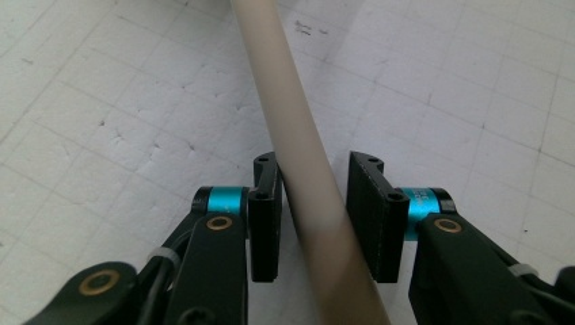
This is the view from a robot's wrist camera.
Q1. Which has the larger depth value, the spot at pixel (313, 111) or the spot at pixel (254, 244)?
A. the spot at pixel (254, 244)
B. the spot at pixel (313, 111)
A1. B. the spot at pixel (313, 111)

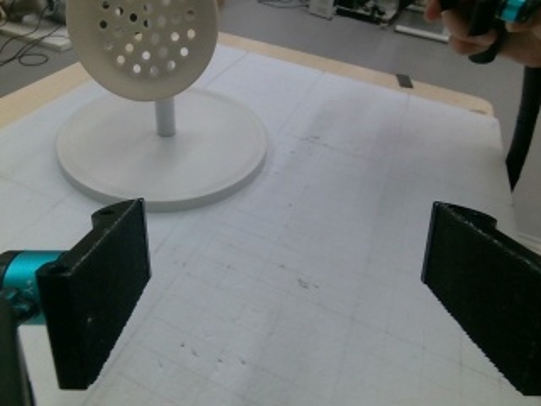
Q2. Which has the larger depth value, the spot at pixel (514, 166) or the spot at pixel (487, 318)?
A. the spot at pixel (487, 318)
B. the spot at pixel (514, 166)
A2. B. the spot at pixel (514, 166)

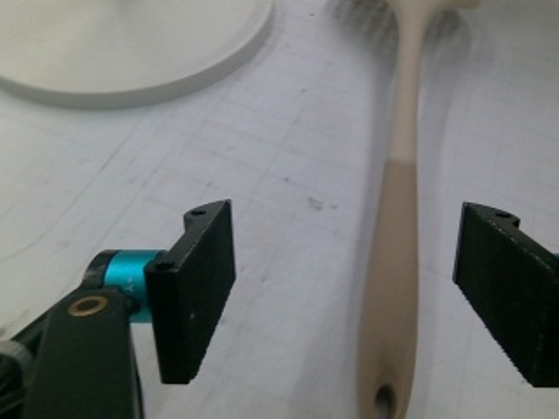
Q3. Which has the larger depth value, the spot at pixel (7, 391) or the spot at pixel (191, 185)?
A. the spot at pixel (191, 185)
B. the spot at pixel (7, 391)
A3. A. the spot at pixel (191, 185)

